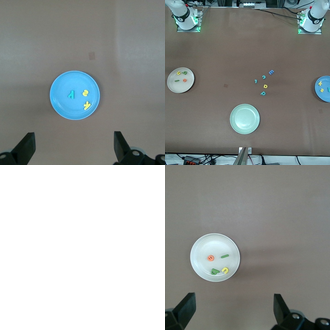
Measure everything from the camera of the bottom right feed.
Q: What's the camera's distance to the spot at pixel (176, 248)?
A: approximately 0.543 meters
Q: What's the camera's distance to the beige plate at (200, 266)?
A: approximately 0.549 meters
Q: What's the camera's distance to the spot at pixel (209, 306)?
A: approximately 0.585 meters
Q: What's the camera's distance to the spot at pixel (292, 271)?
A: approximately 0.577 meters
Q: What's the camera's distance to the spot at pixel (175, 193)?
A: approximately 0.511 meters
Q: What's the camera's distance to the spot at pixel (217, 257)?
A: approximately 0.551 meters
